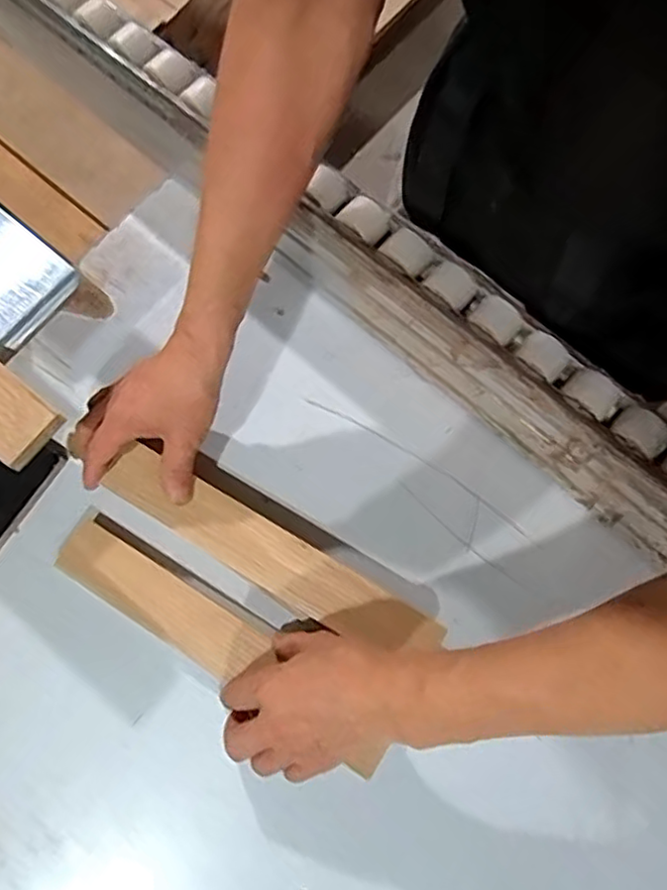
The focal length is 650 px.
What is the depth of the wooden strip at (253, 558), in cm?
51.4
